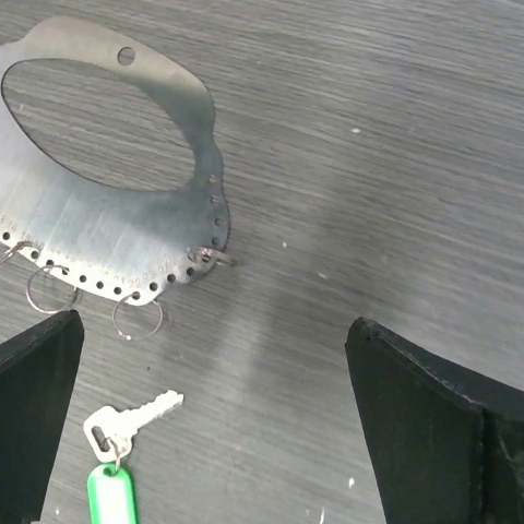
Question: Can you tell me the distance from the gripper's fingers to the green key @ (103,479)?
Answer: 12.6 centimetres

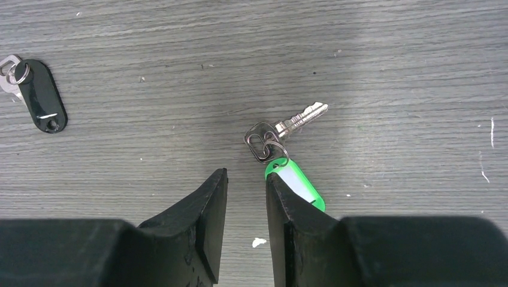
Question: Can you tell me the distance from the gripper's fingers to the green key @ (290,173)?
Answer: 2.9 centimetres

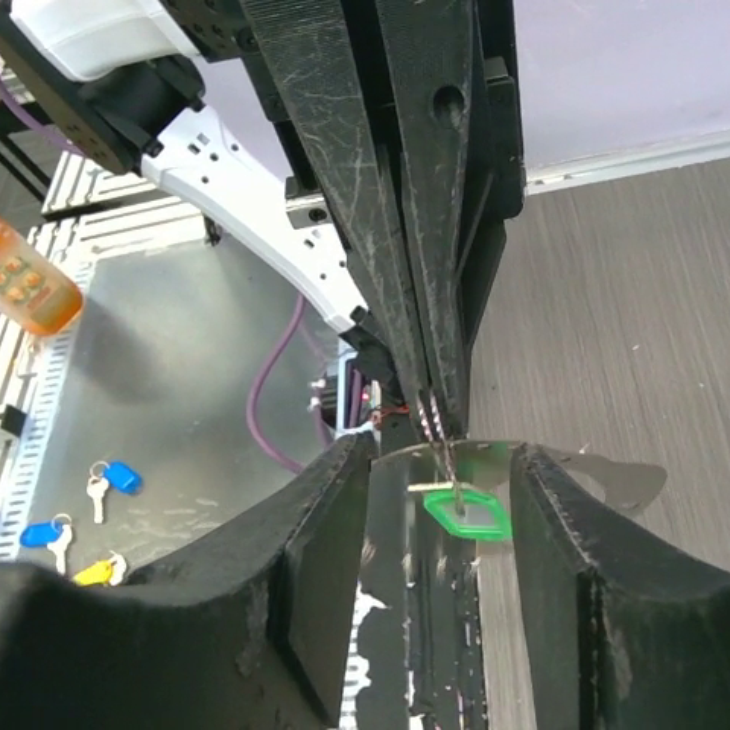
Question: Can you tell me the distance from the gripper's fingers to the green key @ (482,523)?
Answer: 3.8 centimetres

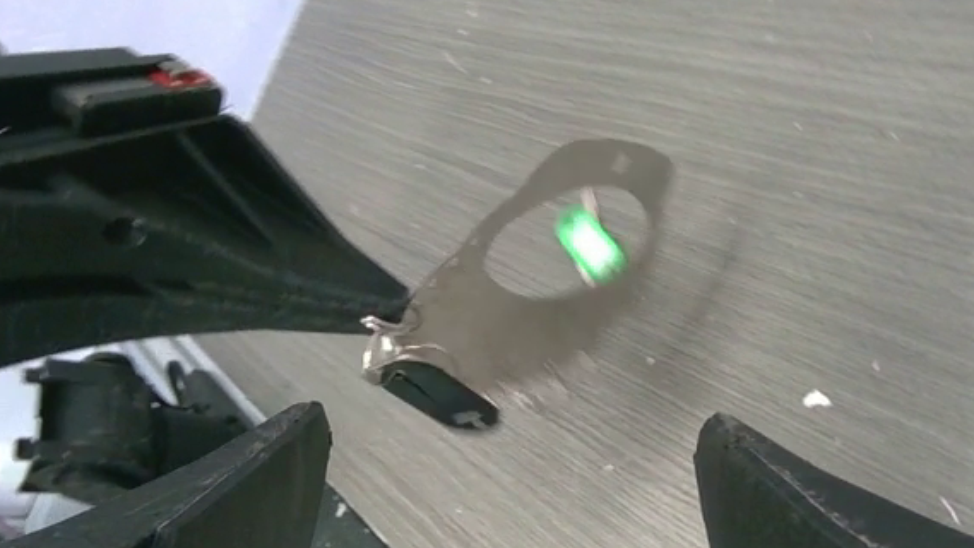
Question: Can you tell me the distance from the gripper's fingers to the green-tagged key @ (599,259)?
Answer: 26.0 centimetres

